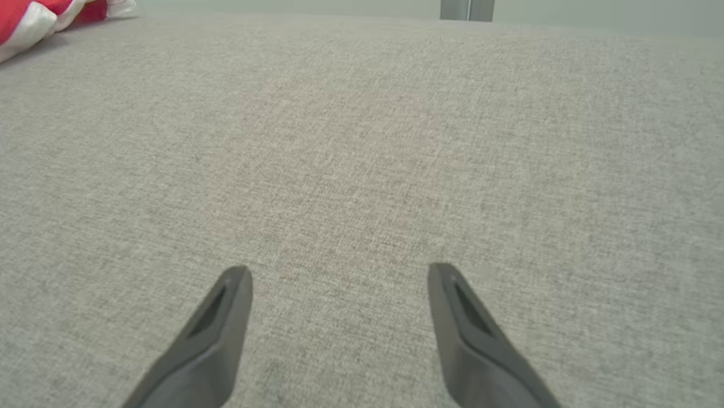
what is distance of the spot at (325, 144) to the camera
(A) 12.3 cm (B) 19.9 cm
(B) 19.9 cm
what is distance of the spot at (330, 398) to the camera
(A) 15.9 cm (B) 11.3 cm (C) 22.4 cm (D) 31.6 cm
(B) 11.3 cm
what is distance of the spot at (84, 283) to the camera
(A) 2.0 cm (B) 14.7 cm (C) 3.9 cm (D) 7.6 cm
(B) 14.7 cm
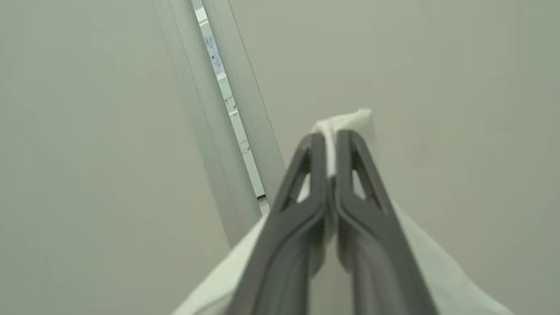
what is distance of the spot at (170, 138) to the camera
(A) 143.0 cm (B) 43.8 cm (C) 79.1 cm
(B) 43.8 cm
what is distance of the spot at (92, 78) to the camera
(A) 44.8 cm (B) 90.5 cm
(A) 44.8 cm
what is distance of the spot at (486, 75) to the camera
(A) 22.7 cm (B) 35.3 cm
(B) 35.3 cm
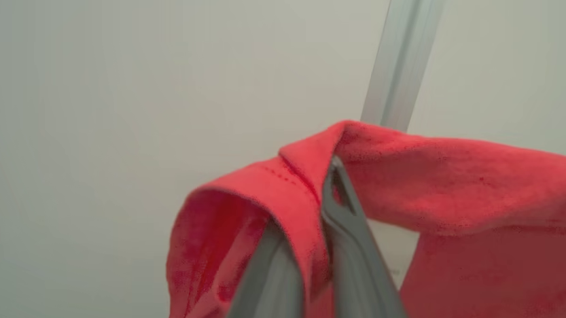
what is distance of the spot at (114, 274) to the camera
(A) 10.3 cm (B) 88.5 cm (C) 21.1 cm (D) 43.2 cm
(D) 43.2 cm
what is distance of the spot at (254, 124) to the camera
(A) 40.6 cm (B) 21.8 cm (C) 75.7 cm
(A) 40.6 cm
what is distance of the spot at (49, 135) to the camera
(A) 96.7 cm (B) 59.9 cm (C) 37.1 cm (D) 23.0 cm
(C) 37.1 cm
